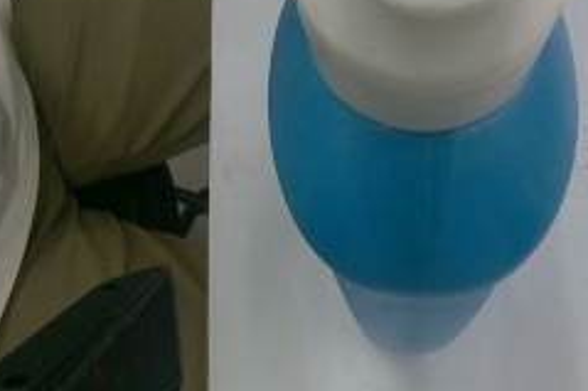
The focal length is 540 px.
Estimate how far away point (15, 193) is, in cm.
37.0
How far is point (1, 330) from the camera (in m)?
0.34
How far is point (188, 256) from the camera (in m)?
0.40
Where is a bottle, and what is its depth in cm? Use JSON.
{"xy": [421, 82], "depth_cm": 5.8}
